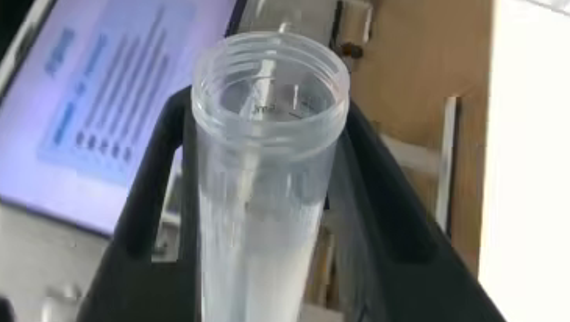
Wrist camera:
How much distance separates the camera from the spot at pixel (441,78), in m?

It's about 2.102m away.

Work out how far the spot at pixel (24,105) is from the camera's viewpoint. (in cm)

Looks like 278.2cm.

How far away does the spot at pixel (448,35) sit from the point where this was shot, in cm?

Roughly 216.0cm.

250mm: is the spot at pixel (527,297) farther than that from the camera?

Yes

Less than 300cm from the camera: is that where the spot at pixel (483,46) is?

Yes

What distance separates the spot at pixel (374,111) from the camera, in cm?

It's about 269.4cm away.

